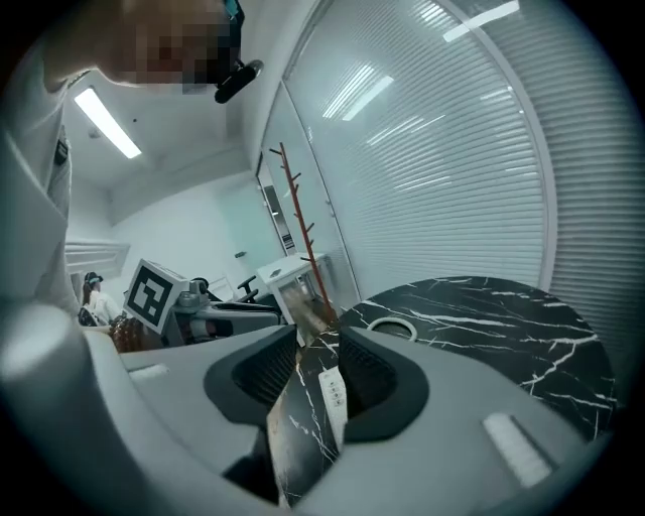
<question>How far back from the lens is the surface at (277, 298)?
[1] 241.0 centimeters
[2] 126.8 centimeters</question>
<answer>[2]</answer>
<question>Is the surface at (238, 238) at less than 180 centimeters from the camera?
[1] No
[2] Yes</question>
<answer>[1]</answer>
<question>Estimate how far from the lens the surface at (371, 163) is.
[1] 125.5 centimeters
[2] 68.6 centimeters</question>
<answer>[2]</answer>
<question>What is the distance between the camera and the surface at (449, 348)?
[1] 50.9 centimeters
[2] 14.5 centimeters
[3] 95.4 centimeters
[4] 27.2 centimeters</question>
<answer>[4]</answer>
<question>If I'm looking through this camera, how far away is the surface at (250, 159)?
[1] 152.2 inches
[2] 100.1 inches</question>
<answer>[2]</answer>
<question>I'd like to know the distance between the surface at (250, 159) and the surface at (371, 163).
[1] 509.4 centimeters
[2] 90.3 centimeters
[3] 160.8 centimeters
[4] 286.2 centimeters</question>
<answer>[4]</answer>
